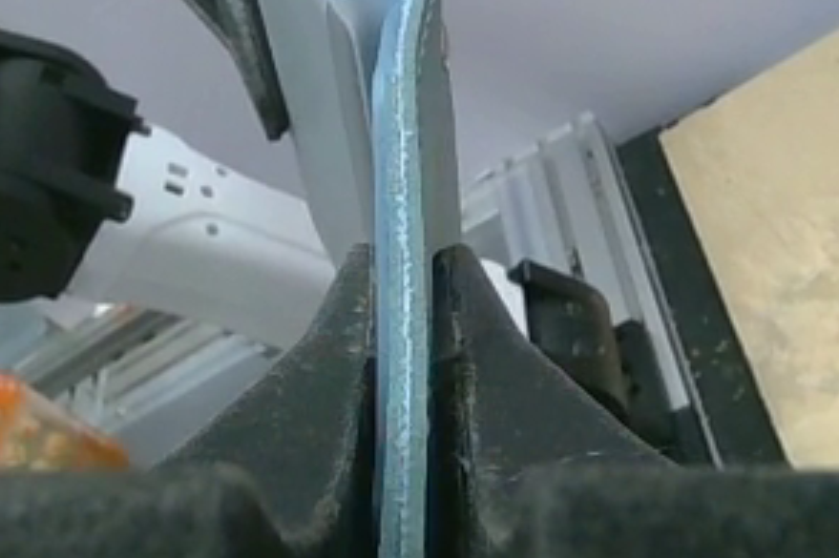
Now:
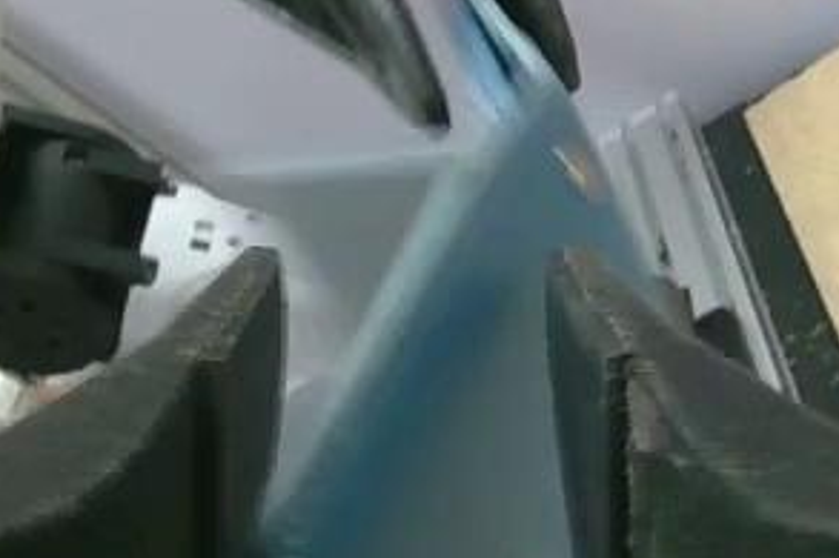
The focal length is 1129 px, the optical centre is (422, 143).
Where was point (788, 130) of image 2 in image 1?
[701, 154]
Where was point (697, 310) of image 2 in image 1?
[613, 321]
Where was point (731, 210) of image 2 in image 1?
[643, 228]
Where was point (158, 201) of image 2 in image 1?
moved
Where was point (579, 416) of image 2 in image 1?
on the gripper
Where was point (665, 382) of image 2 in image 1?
on the gripper
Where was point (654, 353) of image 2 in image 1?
on the gripper
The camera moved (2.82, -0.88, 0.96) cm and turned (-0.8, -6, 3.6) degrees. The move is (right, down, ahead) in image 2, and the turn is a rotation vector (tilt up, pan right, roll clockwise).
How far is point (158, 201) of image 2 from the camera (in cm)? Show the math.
In image 1: it moved, so can't triangulate
Depth by eye ≈ 47.4 cm
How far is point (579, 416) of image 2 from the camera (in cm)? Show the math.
In image 1: it moves with the camera, so can't triangulate
Depth by eye ≈ 11.1 cm
